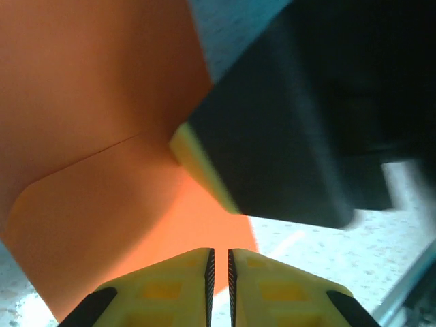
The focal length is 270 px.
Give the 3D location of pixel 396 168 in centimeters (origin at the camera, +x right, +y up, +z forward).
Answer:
(14.3, -0.4, 21.1)

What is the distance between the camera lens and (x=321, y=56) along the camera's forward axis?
6.1cm

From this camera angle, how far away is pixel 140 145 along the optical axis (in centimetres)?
10.8

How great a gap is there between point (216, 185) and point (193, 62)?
0.059 meters

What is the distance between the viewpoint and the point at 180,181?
0.393ft

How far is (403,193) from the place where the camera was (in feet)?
0.737

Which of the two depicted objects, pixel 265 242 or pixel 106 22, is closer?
pixel 106 22

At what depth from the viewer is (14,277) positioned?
93mm

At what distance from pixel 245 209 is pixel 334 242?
0.132 m

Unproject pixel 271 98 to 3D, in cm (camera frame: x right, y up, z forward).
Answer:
(1.3, 1.5, 6.2)

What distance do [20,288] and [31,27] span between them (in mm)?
90

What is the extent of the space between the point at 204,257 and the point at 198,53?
8.3 centimetres

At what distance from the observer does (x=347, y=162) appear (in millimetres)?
70

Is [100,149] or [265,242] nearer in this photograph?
[100,149]

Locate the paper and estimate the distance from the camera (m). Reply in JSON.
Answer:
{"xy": [102, 136], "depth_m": 0.100}

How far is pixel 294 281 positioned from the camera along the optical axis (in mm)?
68

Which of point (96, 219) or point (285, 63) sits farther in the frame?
point (96, 219)

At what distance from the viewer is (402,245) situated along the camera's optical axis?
24.1 centimetres
